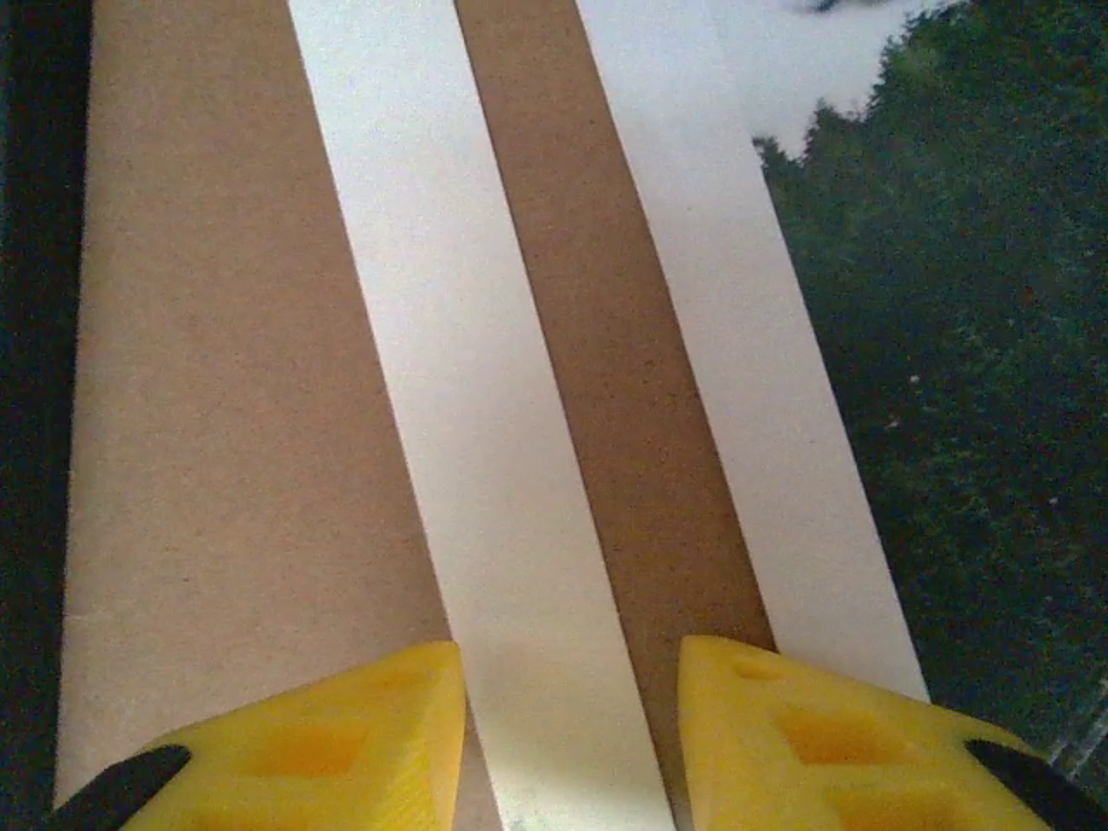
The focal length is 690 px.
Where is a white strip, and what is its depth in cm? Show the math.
Location: (513, 544)
Endpoints: (401, 435), (558, 394)
Span in the image = √((558 - 401)² + (435 - 394)²) = 162 px
True span ≈ 2.5 cm
Depth = focal length · true span / span in the image = 690 · 2.5 / 162 = 10.6 cm
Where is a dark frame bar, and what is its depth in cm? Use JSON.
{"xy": [47, 35], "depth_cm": 10.9}
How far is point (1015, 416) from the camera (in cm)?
8.4
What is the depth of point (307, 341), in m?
0.106
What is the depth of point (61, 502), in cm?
11.6
